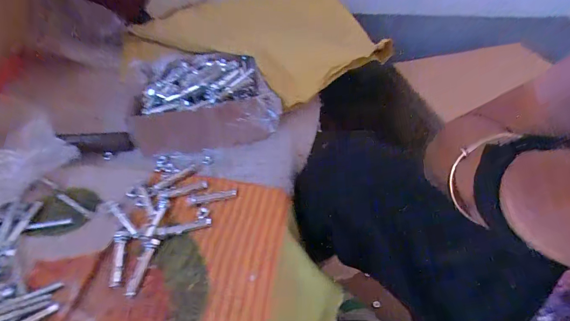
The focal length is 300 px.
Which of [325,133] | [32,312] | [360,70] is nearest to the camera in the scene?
[32,312]

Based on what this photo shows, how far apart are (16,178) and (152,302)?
8.13 inches

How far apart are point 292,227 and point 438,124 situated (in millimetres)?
668

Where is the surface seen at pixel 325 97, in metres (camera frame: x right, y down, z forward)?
(0.067, -0.106, 0.507)

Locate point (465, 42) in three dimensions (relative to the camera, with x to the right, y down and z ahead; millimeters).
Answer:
(489, -320, 815)

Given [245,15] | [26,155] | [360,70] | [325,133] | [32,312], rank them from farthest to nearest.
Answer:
[360,70], [325,133], [245,15], [26,155], [32,312]

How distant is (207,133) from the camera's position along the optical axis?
39.6 cm

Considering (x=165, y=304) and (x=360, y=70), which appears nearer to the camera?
(x=165, y=304)

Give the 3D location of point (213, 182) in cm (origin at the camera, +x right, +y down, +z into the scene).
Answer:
(-9.0, 2.7, 37.6)

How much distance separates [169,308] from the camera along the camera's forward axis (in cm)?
28.0

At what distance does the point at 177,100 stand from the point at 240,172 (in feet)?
0.392

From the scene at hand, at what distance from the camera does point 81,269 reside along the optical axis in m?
0.299

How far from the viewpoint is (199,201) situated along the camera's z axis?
0.353m

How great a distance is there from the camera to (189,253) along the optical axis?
0.316 meters

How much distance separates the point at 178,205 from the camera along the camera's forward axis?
13.81 inches

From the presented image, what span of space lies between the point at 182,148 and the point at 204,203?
98 millimetres

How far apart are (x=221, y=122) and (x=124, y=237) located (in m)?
0.170

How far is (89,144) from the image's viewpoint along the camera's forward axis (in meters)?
0.392

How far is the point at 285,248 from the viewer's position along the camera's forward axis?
1.113 feet

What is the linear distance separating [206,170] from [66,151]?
16.2cm

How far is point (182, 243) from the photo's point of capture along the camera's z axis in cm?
32.2

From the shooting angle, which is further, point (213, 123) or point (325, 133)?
point (325, 133)

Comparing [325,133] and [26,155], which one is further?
[325,133]
